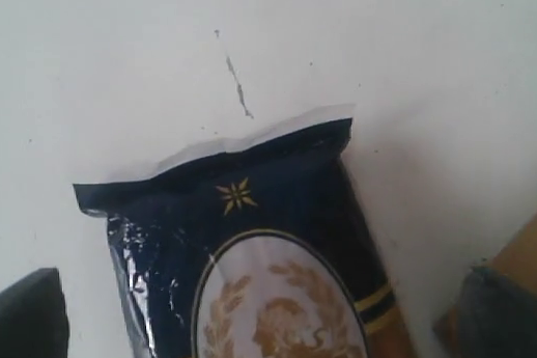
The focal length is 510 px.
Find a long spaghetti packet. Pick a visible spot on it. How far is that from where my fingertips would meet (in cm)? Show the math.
Where the fingertips would meet: pixel (265, 304), depth ≈ 12.0 cm
Long spaghetti packet: pixel (266, 331), depth ≈ 15.8 cm
Ahead = object depth - fingertip depth = 15.8 - 12.0 = 3.8 cm
Right of the fingertips ≈ 0.1 cm
Down from the fingertips ≈ 1.8 cm
Distance = sqrt(ahead^2 + right^2 + down^2) = sqrt(3.8^2 + 0.1^2 + 1.8^2) = 4.2 cm
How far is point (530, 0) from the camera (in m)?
0.24
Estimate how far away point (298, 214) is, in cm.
17.2
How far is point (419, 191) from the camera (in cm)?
20.8
